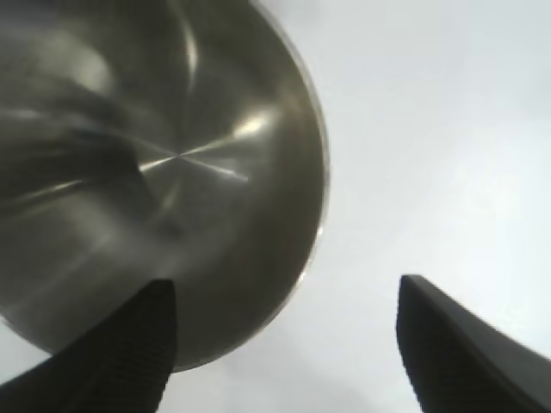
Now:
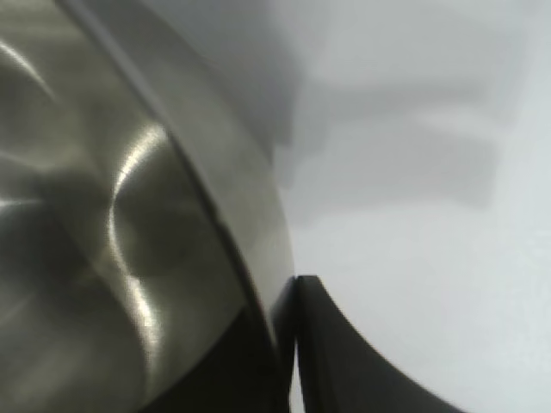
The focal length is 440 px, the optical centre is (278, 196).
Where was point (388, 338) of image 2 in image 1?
[333, 217]
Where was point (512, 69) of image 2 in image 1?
[385, 39]
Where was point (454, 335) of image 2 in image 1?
[372, 207]
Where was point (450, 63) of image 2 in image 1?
[353, 37]
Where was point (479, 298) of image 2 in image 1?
[384, 179]
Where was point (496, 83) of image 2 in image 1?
[377, 47]
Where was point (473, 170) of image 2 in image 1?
[371, 98]
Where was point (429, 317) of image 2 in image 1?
[357, 197]
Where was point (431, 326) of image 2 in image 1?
[359, 203]
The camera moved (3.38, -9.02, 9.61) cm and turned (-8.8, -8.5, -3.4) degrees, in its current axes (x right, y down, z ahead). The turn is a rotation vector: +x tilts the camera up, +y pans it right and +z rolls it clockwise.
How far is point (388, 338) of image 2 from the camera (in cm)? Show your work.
In image 1: (333, 217)
Lens distortion: small
Corrected for the turn = (333, 217) rotated by (8.8, 8.5, 3.4) degrees = (402, 154)
Parallax in y = 154 - 338 = -184 px
Pixels from centre = 154 - 196 = -42 px
Depth = (focal length * move down - pixels from centre * move ahead) / parallax = (440 * (-9.02) - (-42) * 9.61) / (-184) = (-3968.8 - (-403.62)) / (-184) = -3565.18 / (-184) = 19.4 cm
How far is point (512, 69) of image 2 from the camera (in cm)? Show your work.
In image 1: (385, 39)
Lens distortion: small
Corrected for the turn = (385, 39) rotated by (8.8, 8.5, 3.4) degrees = (481, -44)
Parallax in y = -44 - 69 = -113 px
Pixels from centre = -44 - 196 = -240 px
Depth = (focal length * move down - pixels from centre * move ahead) / parallax = (440 * (-9.02) - (-240) * 9.61) / (-113) = (-3968.8 - (-2306.4)) / (-113) = -1662.4 / (-113) = 14.7 cm
